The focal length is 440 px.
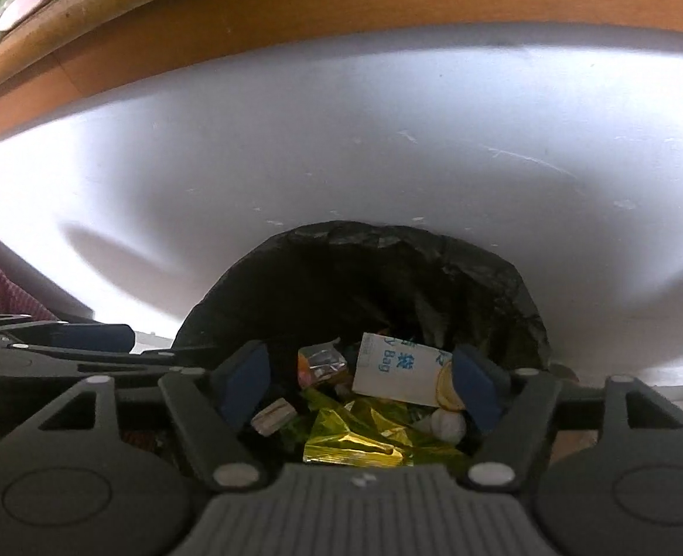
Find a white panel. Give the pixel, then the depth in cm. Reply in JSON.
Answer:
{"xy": [370, 134], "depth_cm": 18.4}

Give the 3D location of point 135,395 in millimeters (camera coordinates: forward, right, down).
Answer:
(82, -43, 25)

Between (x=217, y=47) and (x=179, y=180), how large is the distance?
126 mm

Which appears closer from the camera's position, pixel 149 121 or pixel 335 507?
pixel 335 507

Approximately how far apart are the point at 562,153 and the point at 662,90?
54 millimetres

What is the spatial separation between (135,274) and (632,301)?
17.38 inches

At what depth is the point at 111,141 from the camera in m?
0.231

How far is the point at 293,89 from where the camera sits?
0.562 ft

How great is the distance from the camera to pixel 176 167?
0.784ft

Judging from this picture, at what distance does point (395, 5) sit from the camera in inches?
4.36

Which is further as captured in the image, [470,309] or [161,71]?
[470,309]

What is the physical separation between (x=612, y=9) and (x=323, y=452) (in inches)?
9.66

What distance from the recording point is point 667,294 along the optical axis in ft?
0.752

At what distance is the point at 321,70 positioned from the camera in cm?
15.9

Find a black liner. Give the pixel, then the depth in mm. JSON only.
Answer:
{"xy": [370, 270], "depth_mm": 248}

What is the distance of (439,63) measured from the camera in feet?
0.470

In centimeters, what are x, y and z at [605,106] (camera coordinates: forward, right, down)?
(13.4, 10.1, -6.4)

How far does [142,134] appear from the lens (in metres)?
0.218

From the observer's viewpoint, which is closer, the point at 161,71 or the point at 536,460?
the point at 536,460
